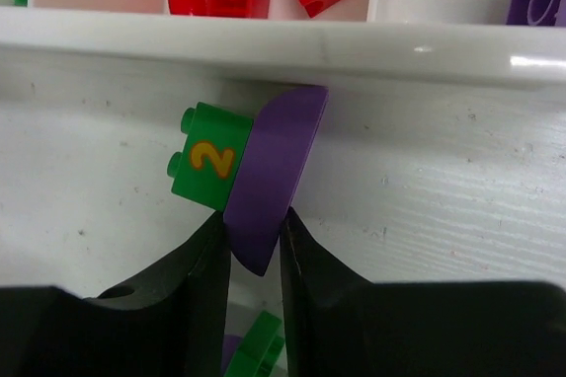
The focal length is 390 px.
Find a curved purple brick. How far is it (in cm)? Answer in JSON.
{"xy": [285, 123], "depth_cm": 11.9}
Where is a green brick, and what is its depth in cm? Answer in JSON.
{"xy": [202, 172], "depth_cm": 12.4}
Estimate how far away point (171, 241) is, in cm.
17.0
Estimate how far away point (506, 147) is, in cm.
13.3
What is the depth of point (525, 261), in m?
0.133
